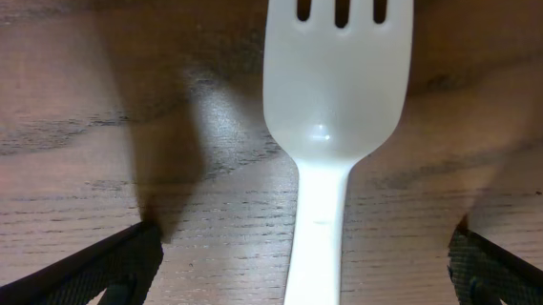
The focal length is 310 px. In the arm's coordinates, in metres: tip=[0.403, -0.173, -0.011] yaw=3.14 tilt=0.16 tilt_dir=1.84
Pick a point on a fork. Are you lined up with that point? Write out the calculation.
Fork: pixel (336, 70)
Spot straight below the gripper: (301, 250)
Gap right in the image ≈ 0.007 m
Gap up in the image ≈ 0.060 m
Image right, in the arm's axes = (cos(yaw), sin(yaw)) = (cos(3.14), sin(3.14)) = (-1.000, 0.002)
Image up, in the arm's axes = (-sin(yaw), cos(yaw)) = (-0.002, -1.000)
Move = gap right * image right + gap up * image up = 0.007 * (-1.000, 0.002) + 0.060 * (-0.002, -1.000) = (-0.007, -0.060) m
Goal = tip + move = (0.403, -0.173) + (-0.007, -0.060) = (0.396, -0.233) m
Distance to move = sqrt((-0.007)^2 + (-0.060)^2) = 0.060 m
Lined up (within 0.02 m)? 0.060 >= 0.02, so no
